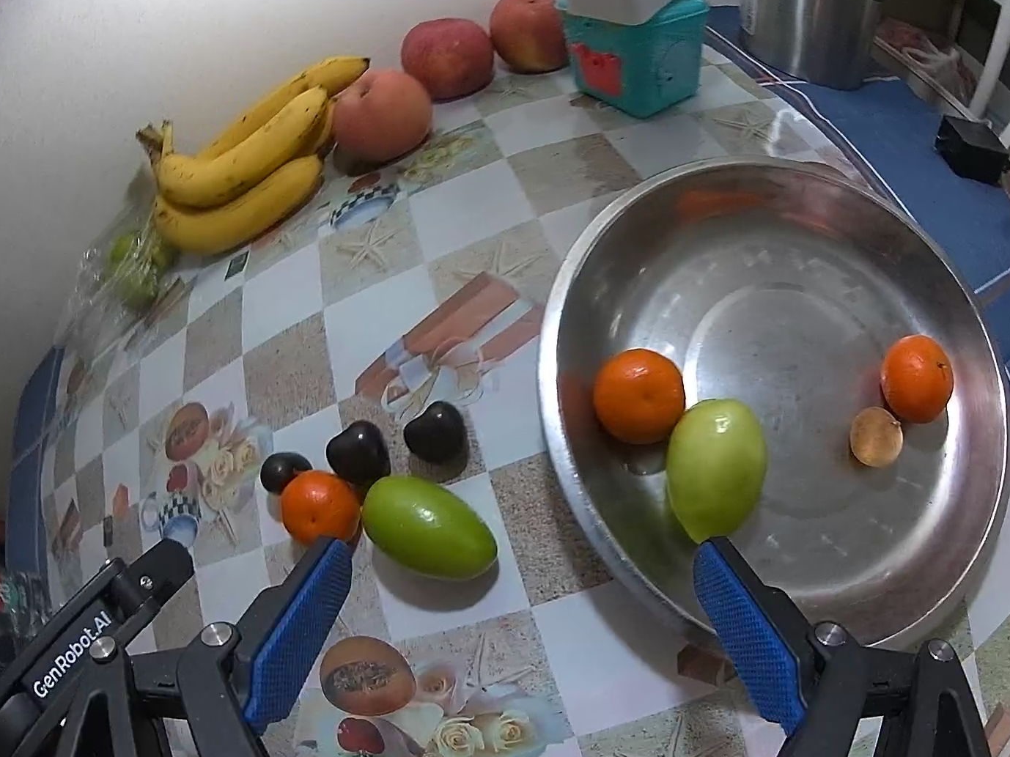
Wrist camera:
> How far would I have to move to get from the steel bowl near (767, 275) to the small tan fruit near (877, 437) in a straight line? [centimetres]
Best guess: 9.6 centimetres.
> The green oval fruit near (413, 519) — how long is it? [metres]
0.055 metres, roughly.
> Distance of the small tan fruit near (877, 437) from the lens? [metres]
Looks like 0.138 metres.
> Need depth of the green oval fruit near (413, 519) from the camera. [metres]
Its depth is about 0.158 metres.
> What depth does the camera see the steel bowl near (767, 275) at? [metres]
It's roughly 0.190 metres from the lens.
